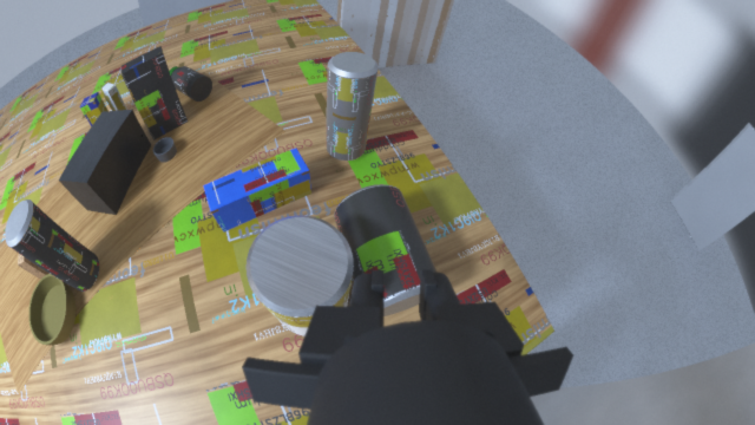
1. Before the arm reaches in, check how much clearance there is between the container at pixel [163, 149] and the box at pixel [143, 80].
3 cm
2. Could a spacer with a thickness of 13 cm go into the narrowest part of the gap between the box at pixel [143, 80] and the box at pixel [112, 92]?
no
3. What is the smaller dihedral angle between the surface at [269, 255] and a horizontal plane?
0°
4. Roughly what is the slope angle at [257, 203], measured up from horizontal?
90°
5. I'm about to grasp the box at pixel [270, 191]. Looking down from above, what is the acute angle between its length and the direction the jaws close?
32°
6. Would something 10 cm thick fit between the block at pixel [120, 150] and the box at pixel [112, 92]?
no
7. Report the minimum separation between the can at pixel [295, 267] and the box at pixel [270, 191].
8 cm
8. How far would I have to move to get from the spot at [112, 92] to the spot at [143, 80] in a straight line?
13 cm
